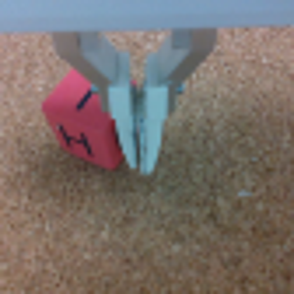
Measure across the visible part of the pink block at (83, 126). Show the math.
Actual size: about 4.5 cm
Edges: (58, 84), (106, 165)
Size in pixels = sqrt((106 - 58)^2 + (165 - 84)^2) = 94 px
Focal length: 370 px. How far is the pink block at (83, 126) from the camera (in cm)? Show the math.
Depth = focal length * actual size / size in pixels = 370 * 4.5 / 94 = 17.7 cm
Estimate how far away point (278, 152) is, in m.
0.20
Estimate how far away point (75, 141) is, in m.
0.18
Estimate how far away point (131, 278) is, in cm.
16.6
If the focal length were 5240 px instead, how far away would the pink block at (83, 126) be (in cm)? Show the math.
Depth = focal length * actual size / size in pixels = 5240 * 4.5 / 94 = 250.9 cm
